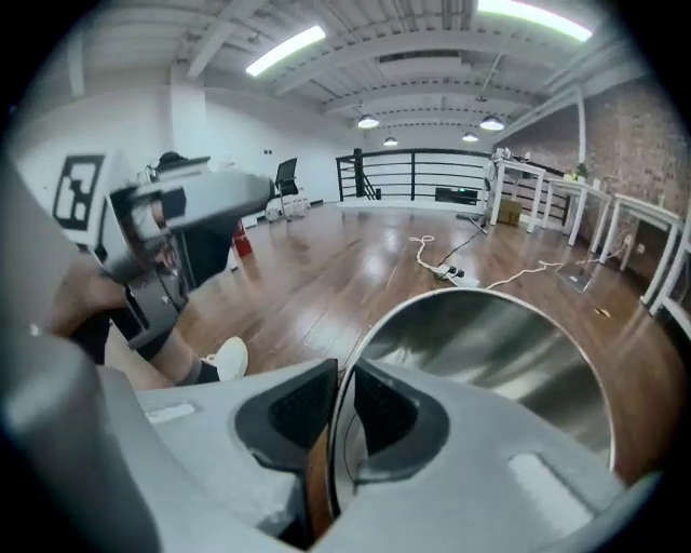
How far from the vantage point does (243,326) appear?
544 millimetres

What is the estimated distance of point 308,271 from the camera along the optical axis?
34.30 inches

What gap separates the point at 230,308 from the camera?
2.119ft

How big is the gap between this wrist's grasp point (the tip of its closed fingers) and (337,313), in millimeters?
473

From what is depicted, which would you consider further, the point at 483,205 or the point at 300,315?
the point at 483,205

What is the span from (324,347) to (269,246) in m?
1.20

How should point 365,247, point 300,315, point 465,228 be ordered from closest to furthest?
1. point 300,315
2. point 365,247
3. point 465,228

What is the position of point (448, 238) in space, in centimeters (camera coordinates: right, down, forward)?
(78.7, -30.5, 114.5)

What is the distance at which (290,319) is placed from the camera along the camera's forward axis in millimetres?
566

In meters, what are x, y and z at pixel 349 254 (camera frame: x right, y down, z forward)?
(0.001, -0.141, 1.013)

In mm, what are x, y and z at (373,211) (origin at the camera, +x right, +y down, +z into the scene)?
(363, -996, 2340)

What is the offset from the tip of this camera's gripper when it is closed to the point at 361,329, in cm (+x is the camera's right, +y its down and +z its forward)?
(4.5, 11.7, 39.1)

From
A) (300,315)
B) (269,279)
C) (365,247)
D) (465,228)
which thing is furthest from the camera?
(465,228)

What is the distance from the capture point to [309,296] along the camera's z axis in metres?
0.68

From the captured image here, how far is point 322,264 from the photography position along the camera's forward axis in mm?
933

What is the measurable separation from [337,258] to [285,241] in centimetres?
72.5

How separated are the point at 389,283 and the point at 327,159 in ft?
15.84

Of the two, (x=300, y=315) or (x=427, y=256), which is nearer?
(x=300, y=315)

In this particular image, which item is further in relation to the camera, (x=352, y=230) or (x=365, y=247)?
(x=352, y=230)

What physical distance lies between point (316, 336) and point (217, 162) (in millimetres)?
2988

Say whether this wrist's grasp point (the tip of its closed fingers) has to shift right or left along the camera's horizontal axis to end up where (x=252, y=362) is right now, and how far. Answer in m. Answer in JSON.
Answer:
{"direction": "left", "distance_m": 0.288}

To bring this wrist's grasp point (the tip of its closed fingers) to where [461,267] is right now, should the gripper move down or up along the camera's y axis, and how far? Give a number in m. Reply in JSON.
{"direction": "up", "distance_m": 0.103}

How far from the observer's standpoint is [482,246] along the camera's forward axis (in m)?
0.97

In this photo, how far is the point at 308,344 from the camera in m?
0.47

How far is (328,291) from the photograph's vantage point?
2.285 feet

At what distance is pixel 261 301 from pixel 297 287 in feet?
0.58

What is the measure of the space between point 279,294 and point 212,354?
0.37 metres
